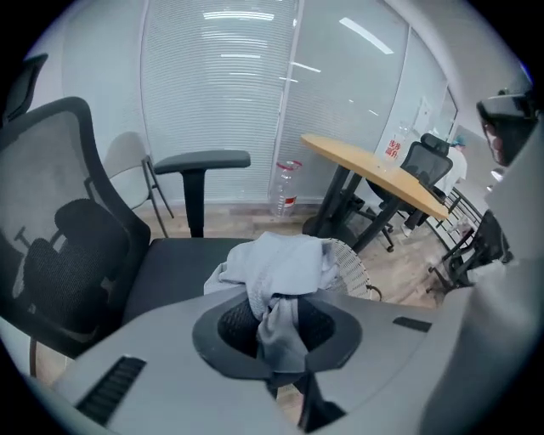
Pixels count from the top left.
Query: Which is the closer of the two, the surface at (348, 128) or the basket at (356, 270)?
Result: the basket at (356, 270)
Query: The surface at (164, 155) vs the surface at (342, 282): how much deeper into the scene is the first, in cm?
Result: about 28.6 centimeters
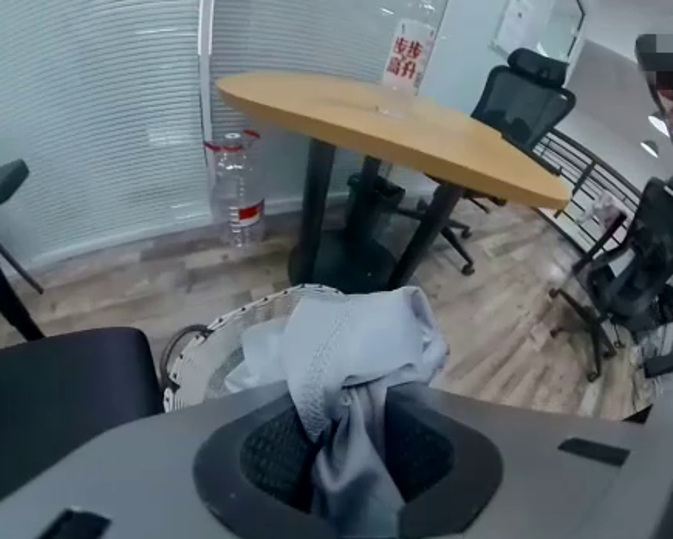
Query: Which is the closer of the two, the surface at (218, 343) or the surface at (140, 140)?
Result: the surface at (218, 343)
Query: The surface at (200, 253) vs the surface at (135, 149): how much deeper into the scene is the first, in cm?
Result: about 30.1 centimeters
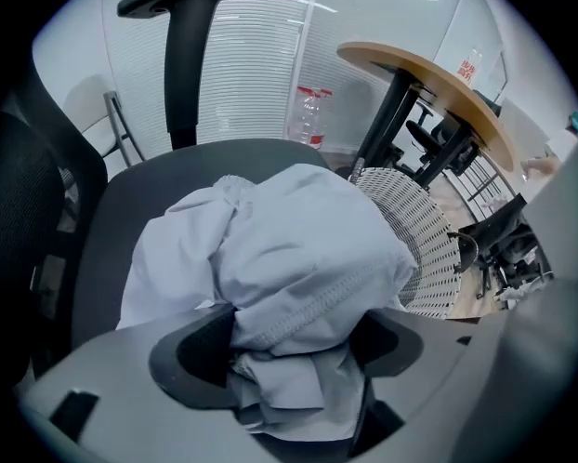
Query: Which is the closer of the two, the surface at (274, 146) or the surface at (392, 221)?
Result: the surface at (274, 146)
